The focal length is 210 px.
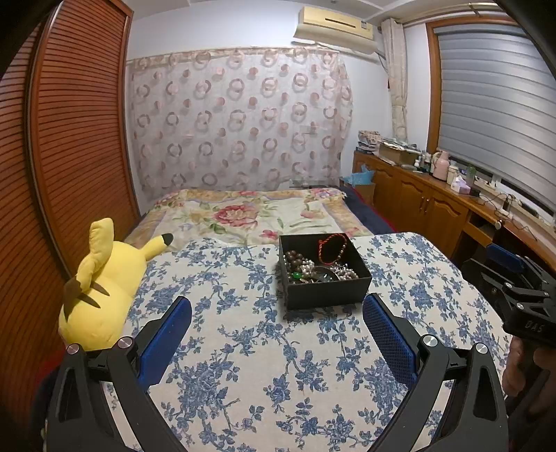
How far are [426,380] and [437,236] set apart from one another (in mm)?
1611

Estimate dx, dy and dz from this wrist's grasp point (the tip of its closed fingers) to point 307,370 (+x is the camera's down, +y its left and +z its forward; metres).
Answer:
(0.131, -0.037, 0.096)

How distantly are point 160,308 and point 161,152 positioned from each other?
205.1 cm

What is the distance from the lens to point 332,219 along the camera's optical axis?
119.5 centimetres

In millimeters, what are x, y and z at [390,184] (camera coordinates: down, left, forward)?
(-473, -1010, 1699)

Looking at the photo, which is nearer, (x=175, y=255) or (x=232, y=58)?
(x=175, y=255)

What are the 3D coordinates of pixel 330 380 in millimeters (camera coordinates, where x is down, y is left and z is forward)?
(175, -64, 212)

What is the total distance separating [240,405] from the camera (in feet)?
0.601

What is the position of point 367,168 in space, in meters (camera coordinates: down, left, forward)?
(-0.709, -0.934, 2.008)

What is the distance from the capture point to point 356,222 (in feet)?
3.838

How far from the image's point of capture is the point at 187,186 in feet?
6.739

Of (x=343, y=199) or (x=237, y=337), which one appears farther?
(x=343, y=199)

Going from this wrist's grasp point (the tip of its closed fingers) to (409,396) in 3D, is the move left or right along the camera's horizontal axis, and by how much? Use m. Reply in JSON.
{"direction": "right", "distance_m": 0.039}

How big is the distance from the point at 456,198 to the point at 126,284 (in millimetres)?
1741

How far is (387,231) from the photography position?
1.073m

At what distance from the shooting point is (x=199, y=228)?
1066 mm

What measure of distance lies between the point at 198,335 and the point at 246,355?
0.249 ft

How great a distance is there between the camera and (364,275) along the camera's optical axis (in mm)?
315

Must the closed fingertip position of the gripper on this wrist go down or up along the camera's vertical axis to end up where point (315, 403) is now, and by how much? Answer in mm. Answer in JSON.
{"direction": "down", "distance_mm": 156}

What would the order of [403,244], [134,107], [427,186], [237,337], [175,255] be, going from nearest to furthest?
[237,337]
[175,255]
[403,244]
[427,186]
[134,107]

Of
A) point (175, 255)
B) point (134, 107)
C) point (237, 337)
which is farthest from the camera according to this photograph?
point (134, 107)

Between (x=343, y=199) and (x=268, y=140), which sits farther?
(x=268, y=140)

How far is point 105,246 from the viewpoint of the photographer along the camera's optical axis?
0.462 metres

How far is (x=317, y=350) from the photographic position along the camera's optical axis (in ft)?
0.825

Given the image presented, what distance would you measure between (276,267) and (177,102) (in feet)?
6.730

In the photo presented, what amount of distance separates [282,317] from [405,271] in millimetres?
271

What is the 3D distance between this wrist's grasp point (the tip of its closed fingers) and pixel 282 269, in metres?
0.226
